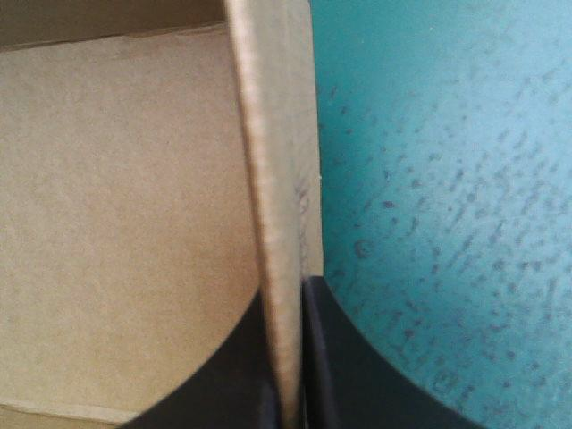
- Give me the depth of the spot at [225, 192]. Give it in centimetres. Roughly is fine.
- 17 centimetres
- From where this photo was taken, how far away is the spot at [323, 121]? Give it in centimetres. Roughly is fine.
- 23 centimetres
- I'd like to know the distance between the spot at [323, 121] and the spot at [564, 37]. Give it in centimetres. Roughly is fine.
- 11 centimetres
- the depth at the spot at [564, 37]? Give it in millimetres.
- 197 millimetres
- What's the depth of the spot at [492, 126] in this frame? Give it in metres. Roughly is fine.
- 0.20 metres
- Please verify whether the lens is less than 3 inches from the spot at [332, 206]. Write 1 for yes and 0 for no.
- 0
